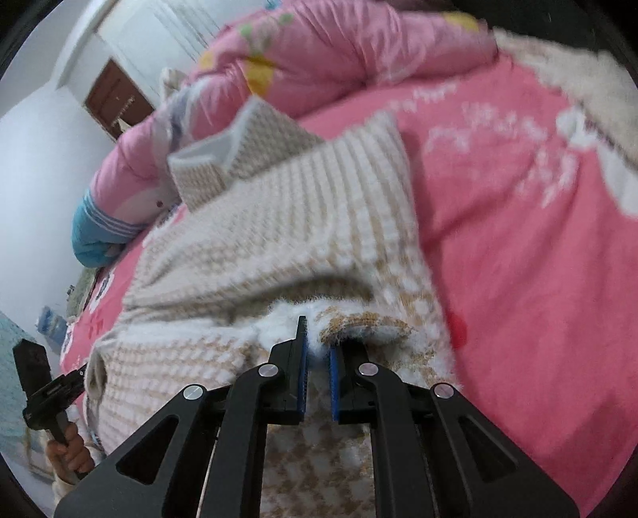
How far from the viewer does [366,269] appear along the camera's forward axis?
13.1 cm

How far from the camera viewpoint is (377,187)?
0.16 m

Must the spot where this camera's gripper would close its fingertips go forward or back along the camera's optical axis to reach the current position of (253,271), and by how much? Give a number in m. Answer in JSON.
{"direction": "forward", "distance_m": 0.042}

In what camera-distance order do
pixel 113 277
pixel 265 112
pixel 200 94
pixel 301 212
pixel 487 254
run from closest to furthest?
pixel 487 254, pixel 301 212, pixel 265 112, pixel 200 94, pixel 113 277

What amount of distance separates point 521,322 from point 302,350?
0.12m

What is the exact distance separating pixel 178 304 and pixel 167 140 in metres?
0.52

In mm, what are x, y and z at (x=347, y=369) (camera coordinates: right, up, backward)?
(12, -39, -85)

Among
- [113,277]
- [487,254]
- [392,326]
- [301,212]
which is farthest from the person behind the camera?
[113,277]

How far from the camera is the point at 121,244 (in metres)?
0.75

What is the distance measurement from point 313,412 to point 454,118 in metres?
0.33

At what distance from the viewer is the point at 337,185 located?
187 mm

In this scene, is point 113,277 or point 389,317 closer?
point 389,317

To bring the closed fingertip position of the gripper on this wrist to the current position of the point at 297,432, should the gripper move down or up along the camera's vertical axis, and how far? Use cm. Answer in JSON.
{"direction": "down", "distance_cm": 5.8}

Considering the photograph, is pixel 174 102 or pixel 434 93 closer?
pixel 434 93

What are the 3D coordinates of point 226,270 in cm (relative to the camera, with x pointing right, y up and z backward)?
(-7.2, -0.5, -19.1)

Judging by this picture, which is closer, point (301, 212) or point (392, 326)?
point (392, 326)

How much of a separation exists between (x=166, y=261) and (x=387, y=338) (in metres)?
0.27

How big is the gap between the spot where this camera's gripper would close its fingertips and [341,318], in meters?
0.03

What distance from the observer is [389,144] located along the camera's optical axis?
0.18 m

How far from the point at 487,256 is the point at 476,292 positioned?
0.090ft

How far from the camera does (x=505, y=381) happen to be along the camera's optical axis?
0.286ft

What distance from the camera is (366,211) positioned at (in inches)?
6.08

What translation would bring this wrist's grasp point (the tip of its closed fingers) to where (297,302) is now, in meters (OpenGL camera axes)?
(-0.012, 0.013, -0.023)

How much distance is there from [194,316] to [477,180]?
0.873ft

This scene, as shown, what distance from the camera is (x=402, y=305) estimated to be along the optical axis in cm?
11.5

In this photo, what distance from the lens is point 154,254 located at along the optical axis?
0.998ft

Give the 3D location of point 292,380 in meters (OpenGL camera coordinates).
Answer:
(-0.008, -0.040, -0.078)
